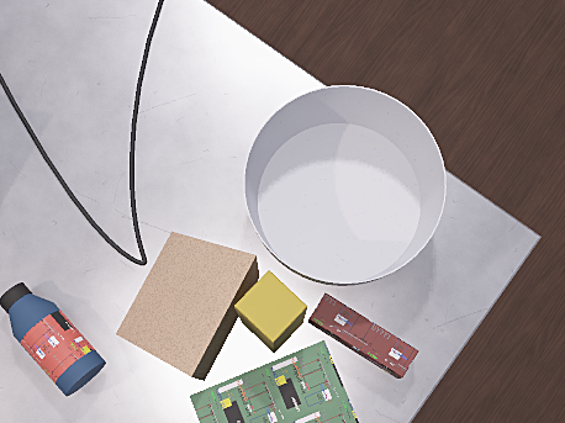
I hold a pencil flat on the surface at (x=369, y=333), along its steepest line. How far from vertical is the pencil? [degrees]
90°
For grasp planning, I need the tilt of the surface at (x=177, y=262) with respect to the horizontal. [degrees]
55°
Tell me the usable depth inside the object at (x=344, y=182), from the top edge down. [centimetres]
8 centimeters
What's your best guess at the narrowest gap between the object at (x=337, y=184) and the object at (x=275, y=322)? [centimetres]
2 centimeters
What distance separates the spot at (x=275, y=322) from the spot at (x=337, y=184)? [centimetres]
23 centimeters
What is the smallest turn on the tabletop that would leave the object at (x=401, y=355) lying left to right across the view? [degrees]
32°
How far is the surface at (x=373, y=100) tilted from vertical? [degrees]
4°
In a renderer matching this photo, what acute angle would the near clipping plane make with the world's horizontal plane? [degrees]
12°
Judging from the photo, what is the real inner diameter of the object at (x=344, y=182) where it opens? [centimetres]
18 centimeters
